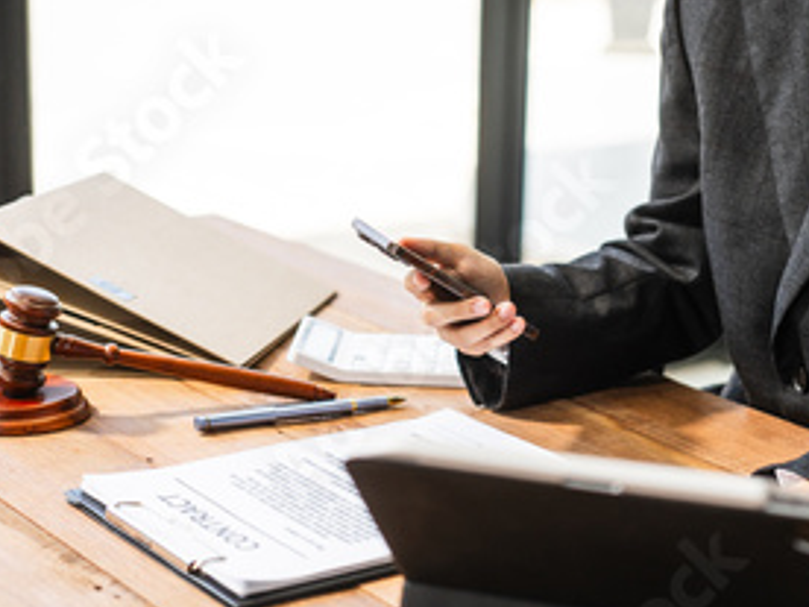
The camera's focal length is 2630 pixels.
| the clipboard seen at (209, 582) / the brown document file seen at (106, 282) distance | 1.3 feet |
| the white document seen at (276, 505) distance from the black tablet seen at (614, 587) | 0.9 feet |
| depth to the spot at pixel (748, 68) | 5.7 feet |
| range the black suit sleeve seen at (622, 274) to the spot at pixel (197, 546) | 1.5 feet |
